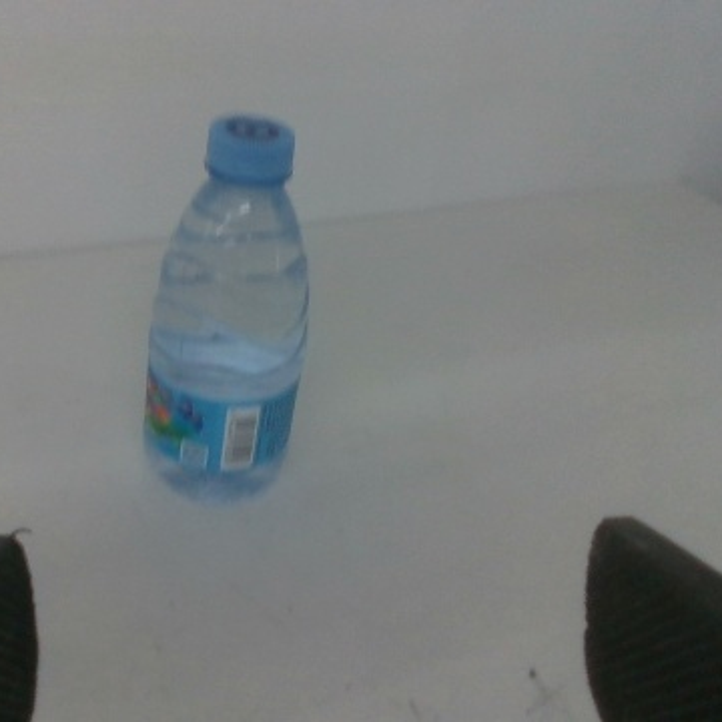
1. What would you say the width of the bottle is?
1. 60 millimeters 2. 97 millimeters 3. 156 millimeters
1. 60 millimeters
2. depth of the bottle
1. 163 millimeters 2. 333 millimeters
2. 333 millimeters
3. What is the longest measurement of the bottle?
1. 344 millimeters 2. 103 millimeters 3. 154 millimeters 4. 230 millimeters
3. 154 millimeters
